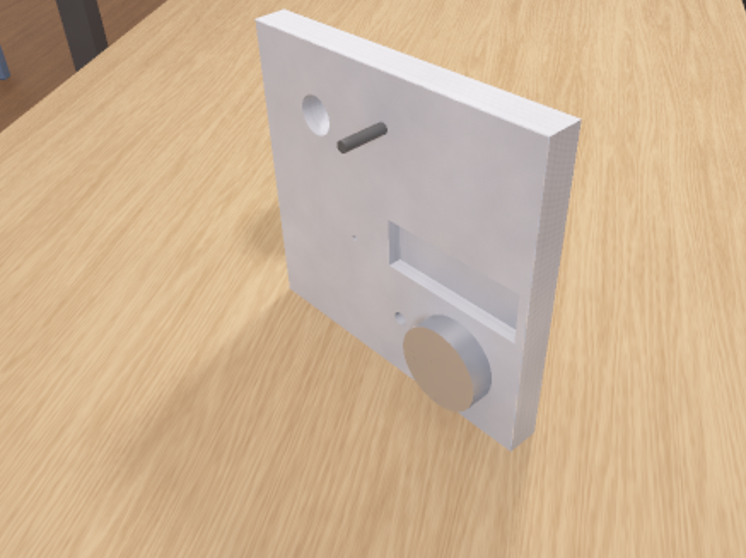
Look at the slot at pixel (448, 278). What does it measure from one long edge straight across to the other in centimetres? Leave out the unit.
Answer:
3.2
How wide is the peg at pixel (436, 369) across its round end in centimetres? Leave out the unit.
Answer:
5.5
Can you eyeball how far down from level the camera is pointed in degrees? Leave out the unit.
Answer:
38
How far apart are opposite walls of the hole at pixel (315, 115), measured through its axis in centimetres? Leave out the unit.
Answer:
2.5
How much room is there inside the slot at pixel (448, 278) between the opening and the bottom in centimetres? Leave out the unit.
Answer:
0.9
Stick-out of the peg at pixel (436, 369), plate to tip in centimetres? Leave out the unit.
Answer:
1.5
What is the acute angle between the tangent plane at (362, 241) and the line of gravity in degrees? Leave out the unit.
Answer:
0
